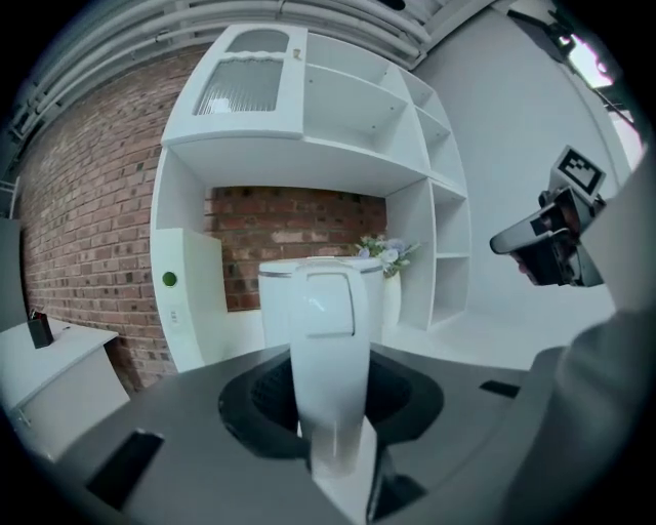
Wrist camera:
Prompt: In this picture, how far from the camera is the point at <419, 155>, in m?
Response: About 0.411m

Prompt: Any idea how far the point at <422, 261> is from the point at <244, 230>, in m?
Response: About 0.644m

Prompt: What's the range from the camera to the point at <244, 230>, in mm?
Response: About 531mm

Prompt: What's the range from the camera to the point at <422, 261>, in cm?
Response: About 47.4cm

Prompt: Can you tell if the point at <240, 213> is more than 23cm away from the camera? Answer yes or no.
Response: Yes

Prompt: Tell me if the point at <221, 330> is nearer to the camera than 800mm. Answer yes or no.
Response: Yes

